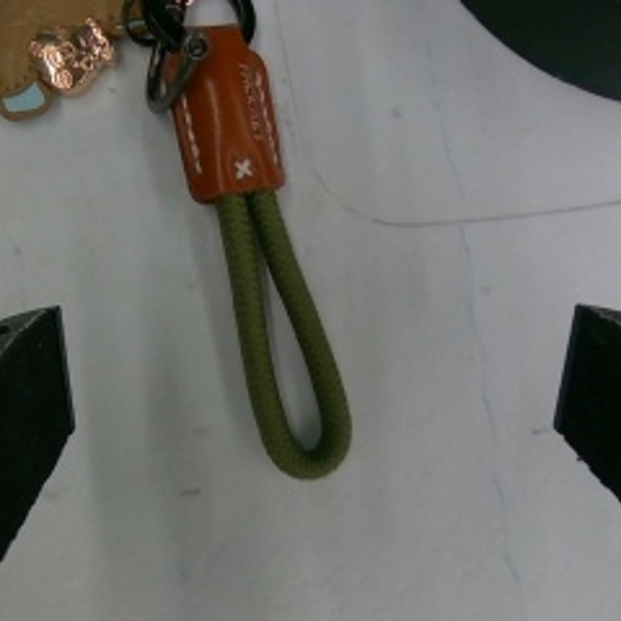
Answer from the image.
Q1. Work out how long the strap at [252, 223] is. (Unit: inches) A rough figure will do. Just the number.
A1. 3

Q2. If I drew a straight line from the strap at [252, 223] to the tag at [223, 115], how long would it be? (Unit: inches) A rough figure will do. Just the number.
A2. 1

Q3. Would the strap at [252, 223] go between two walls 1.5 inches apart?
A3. Yes

